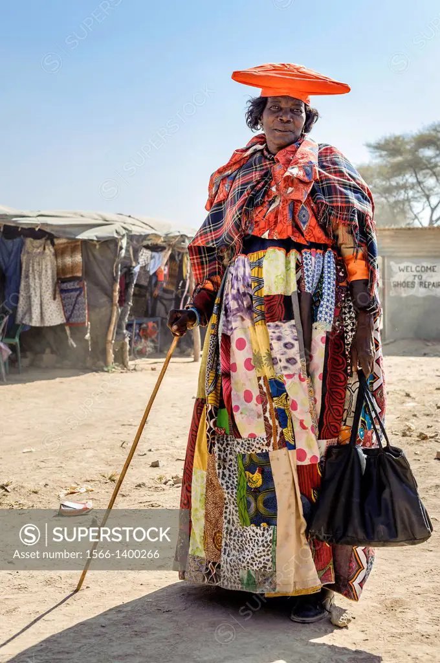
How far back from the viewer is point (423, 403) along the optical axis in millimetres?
7121

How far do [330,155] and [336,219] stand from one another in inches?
12.6

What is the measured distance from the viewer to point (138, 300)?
1341cm

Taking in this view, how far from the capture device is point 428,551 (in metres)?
3.14

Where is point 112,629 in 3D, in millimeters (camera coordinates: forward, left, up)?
(2395, 413, -1142)

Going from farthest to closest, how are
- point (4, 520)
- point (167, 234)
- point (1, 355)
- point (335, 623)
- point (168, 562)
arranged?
1. point (167, 234)
2. point (1, 355)
3. point (4, 520)
4. point (168, 562)
5. point (335, 623)

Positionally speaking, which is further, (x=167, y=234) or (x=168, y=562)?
(x=167, y=234)

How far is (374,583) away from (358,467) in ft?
2.70

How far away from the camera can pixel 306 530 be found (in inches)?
94.6

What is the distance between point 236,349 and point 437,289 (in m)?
14.4

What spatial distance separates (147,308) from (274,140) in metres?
11.1

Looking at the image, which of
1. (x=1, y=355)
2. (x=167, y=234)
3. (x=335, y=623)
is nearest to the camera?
(x=335, y=623)

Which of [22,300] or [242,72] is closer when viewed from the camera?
[242,72]

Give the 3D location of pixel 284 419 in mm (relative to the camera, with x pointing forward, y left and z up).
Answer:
(2482, -256, -351)

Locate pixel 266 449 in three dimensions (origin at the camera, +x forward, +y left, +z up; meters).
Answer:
(2.50, -0.19, -0.47)

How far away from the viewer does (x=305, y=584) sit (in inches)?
94.6

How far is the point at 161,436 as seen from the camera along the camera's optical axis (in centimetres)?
604

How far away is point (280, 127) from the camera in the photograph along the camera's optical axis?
2.63 m

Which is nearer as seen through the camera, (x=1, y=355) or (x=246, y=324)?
(x=246, y=324)

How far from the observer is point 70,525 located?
373 cm

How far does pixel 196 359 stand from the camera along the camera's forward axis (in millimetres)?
13055

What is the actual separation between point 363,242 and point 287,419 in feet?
2.59

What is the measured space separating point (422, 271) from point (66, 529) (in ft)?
45.7
